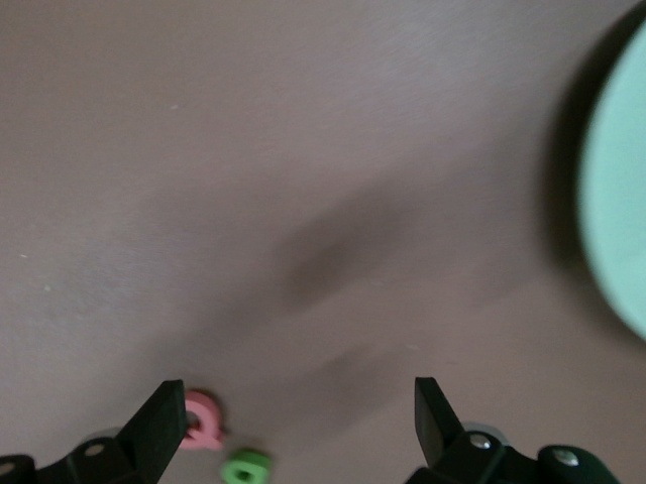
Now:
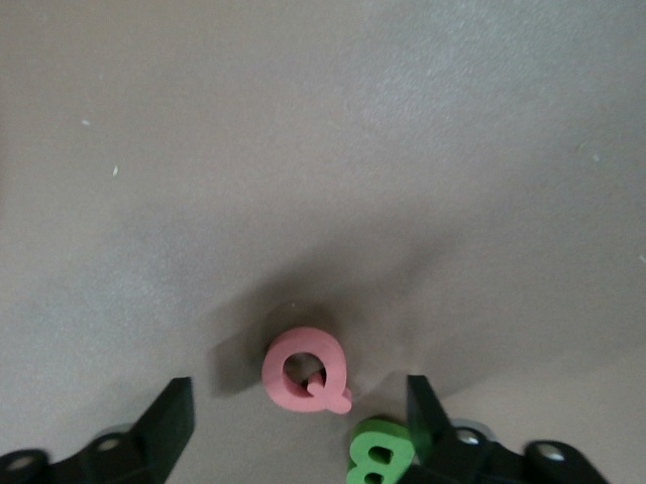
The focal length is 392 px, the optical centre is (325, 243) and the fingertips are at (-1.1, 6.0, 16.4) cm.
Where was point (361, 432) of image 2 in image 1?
[230, 461]
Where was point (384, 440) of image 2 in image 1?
[246, 466]
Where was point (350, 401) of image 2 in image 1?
[221, 441]
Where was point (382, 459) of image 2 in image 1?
[245, 479]
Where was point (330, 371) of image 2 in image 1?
[205, 422]
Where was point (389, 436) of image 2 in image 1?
[249, 464]
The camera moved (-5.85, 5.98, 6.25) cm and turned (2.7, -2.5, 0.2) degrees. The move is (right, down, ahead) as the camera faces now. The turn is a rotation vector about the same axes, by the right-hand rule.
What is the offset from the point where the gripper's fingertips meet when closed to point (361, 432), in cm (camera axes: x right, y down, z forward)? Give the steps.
Same point in image 1: (230, 461)
Lens distortion: small
Without the rotation = (230, 461) rotated by (-2.7, 2.5, -0.2) degrees = (246, 484)
Shift in x = 246 − 361 = -115 px
Pixels from centre = 246 − 325 = -79 px
Depth = (focal length × move right − pixels from centre × move ahead) / shift = (392 × (-5.85) − (-79) × 6.25) / (-115) = (-2293.2 − (-493.75)) / (-115) = -1799.45 / (-115) = 15.6 cm
Right of the camera = (x − centre x) × depth / focal length = (361 − 325) × 15.6 / 392 = 1.4 cm
Down from the camera = (y − centre y) × depth / focal length = (432 − 243) × 15.6 / 392 = 7.5 cm
From the fingertips = (right, down, depth) − fingertips = (1.4, 7.5, 15.6) − (-1.1, 6.0, 16.4) = (2.5, 1.5, -0.8) cm
If I closed now, would that point be between the fingertips? maybe
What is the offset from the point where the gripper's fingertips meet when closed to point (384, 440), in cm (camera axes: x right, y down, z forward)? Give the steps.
Same point in image 1: (246, 466)
Lens distortion: small
Without the rotation = (246, 466) rotated by (-2.7, 2.5, -0.2) degrees = (262, 489)
Shift in x = 262 − 384 = -122 px
Pixels from centre = 262 − 325 = -63 px
Depth = (focal length × move right − pixels from centre × move ahead) / shift = (392 × (-5.85) − (-63) × 6.25) / (-122) = (-2293.2 − (-393.75)) / (-122) = -1899.45 / (-122) = 15.6 cm
Right of the camera = (x − centre x) × depth / focal length = (384 − 325) × 15.6 / 392 = 2.3 cm
Down from the camera = (y − centre y) × depth / focal length = (440 − 243) × 15.6 / 392 = 7.8 cm
From the fingertips = (right, down, depth) − fingertips = (2.3, 7.8, 15.6) − (-1.1, 6.0, 16.4) = (3.4, 1.8, -0.8) cm
If I closed now, would that point be between the fingertips? no
